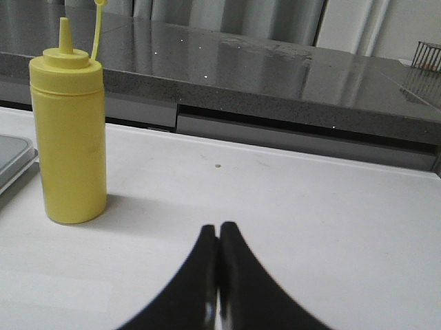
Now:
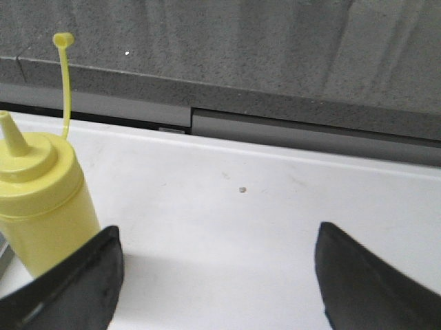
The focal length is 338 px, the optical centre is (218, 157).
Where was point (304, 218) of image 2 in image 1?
[268, 185]
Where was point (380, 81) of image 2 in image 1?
[326, 93]
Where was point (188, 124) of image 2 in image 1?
[173, 125]
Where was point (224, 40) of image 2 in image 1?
[205, 65]
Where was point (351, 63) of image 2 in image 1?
[303, 84]
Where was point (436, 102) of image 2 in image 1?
[368, 106]
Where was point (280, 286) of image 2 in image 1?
[248, 221]
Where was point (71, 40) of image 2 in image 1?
[102, 4]
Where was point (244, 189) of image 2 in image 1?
[219, 165]
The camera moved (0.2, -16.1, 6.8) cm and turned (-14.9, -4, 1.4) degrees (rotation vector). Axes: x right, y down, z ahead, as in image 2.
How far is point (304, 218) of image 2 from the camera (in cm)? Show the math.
Match in image 1: (268, 185)
Lens distortion: small
Without the rotation = (268, 185) rotated by (14.9, 4, -1.4) degrees = (293, 95)
Shift in y = 95 - 218 = -123 px
Pixels from centre = 95 - 157 = -62 px
Depth = (focal length * move down - pixels from centre * move ahead) / shift = (338 * (-16.1) - (-62) * 6.8) / (-123) = (-5441.8 - (-421.6)) / (-123) = -5020.2 / (-123) = 40.8 cm
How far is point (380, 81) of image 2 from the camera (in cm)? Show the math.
Match in image 1: (326, 93)
Lens distortion: small
Without the rotation = (326, 93) rotated by (14.9, 4, -1.4) degrees = (361, -12)
Shift in y = -12 - 81 = -93 px
Pixels from centre = -12 - 157 = -169 px
Depth = (focal length * move down - pixels from centre * move ahead) / shift = (338 * (-16.1) - (-169) * 6.8) / (-93) = (-5441.8 - (-1149.2)) / (-93) = -4292.6 / (-93) = 46.2 cm
